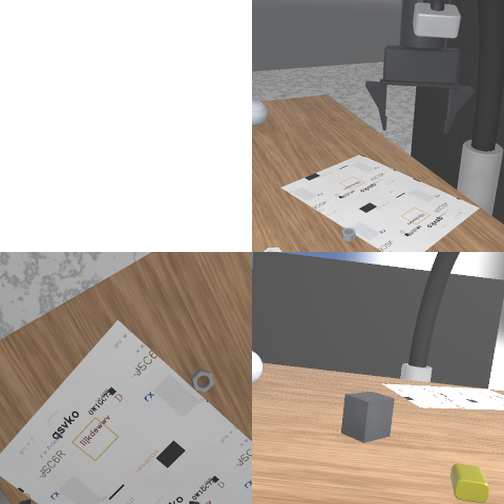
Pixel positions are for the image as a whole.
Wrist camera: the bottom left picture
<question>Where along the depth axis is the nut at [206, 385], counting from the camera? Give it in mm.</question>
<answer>~331 millimetres.</answer>
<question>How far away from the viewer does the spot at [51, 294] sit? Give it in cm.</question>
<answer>~113 centimetres.</answer>
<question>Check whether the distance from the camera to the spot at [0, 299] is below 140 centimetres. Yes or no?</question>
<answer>Yes.</answer>
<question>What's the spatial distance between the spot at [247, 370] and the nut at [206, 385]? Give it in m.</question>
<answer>~0.05 metres.</answer>
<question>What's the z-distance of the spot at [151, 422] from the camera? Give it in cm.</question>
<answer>~34 centimetres.</answer>
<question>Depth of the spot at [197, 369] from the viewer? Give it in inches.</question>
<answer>~13 inches.</answer>
